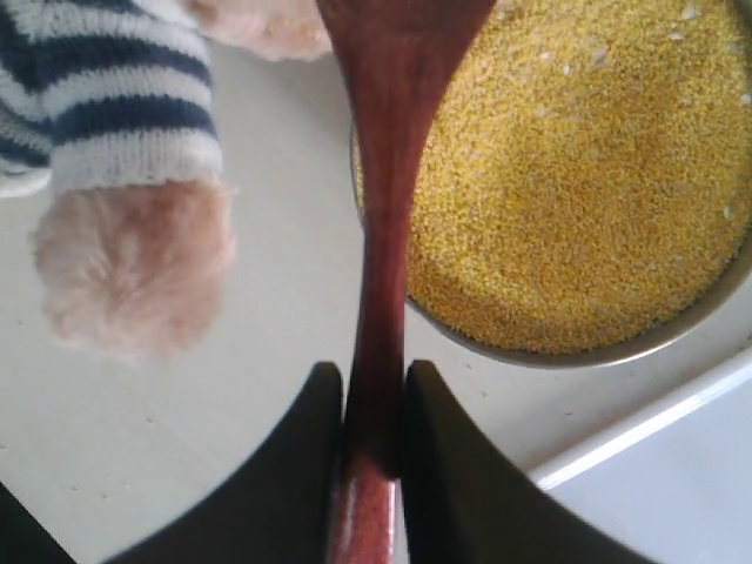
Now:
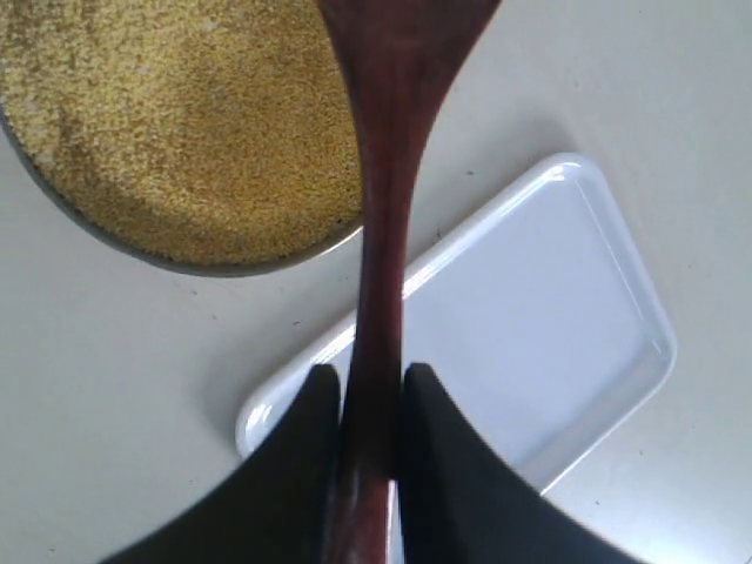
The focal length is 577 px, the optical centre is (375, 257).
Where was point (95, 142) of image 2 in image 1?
[425, 222]
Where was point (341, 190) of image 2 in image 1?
[661, 286]
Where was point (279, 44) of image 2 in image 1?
[608, 127]
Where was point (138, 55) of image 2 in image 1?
[473, 142]
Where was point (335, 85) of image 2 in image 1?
[669, 171]
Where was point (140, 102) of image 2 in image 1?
[467, 185]
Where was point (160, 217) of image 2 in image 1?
[469, 297]
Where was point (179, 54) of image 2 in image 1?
[506, 139]
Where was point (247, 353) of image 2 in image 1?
[512, 437]
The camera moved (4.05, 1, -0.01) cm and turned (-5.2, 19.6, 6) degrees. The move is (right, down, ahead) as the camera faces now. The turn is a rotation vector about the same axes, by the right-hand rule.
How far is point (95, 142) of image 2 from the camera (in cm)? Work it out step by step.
Match in image 1: (425, 222)
Lens distortion: small
With the camera's turn undone = (425, 222) rotated by (5.2, -19.6, -6) degrees = (217, 172)
Disparity in x = 217 - 95 = 122 px
Pixels from centre = 217 - 375 = -158 px
Depth = (focal length · move right - pixels from centre · move ahead) / disparity = (577 · 4.05 - (-158) · (-0.01)) / 122 = (2336.85 - 1.58) / 122 = 2335.27 / 122 = 19.1 cm
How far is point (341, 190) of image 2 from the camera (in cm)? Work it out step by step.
Match in image 1: (661, 286)
Lens distortion: small
With the camera's turn undone = (661, 286) rotated by (5.2, -19.6, -6) degrees = (443, 216)
Disparity in x = 443 - 341 = 102 px
Pixels from centre = 443 - 375 = 68 px
Depth = (focal length · move right - pixels from centre · move ahead) / disparity = (577 · 4.05 - 68 · (-0.01)) / 102 = (2336.85 - (-0.68)) / 102 = 2337.53 / 102 = 22.9 cm
